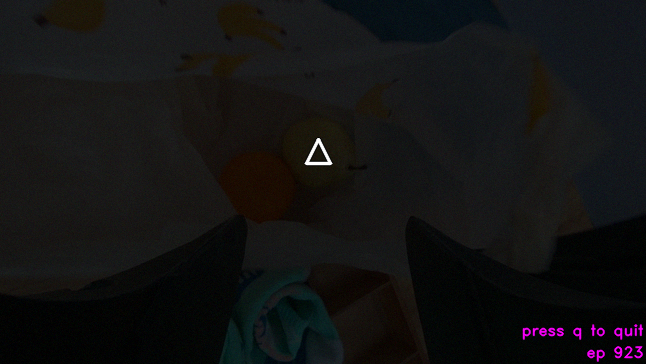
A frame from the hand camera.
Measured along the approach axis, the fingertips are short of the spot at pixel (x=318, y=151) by 14.1 cm.
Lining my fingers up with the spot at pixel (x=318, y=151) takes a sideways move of 0.9 cm left.
